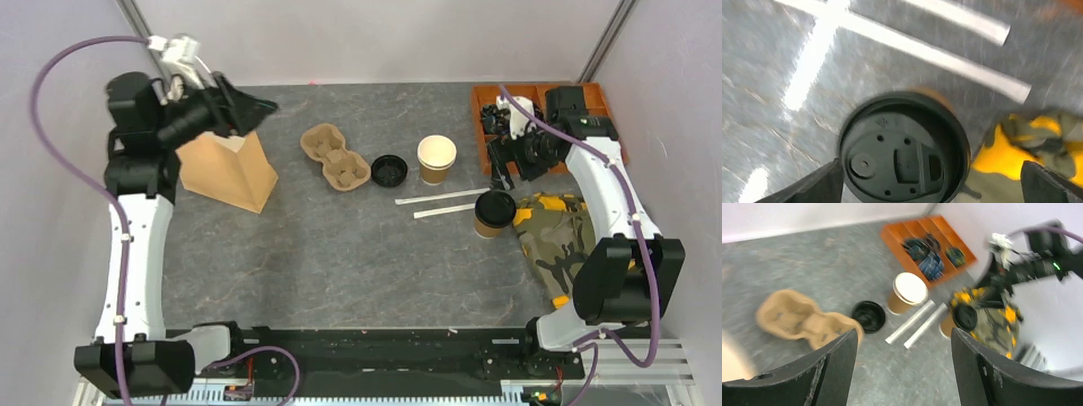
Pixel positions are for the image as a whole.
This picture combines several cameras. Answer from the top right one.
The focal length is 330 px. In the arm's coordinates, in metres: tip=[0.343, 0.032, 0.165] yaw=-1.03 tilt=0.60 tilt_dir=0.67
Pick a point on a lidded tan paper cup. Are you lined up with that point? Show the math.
Lidded tan paper cup: at (905, 166)
Spot straight below the gripper: (938, 139)
Error right in the picture ≈ -0.021 m
Error up in the picture ≈ -0.020 m
Picture right, in the arm's axes = (cos(yaw), sin(yaw)) = (cos(-1.03), sin(-1.03)) = (0.515, -0.857)
Picture up, in the arm's axes = (-sin(yaw), cos(yaw)) = (0.857, 0.515)
Move = error right × picture right + error up × picture up = -0.021 × (0.515, -0.857) + (-0.020) × (0.857, 0.515) = (-0.028, 0.008) m
Goal = tip + move = (0.343, 0.032) + (-0.028, 0.008) = (0.315, 0.040) m
Distance to move = √((-0.028)² + 0.008²) = 0.029 m
Lined up (within 0.02 m)? 0.029 ≥ 0.02, so no
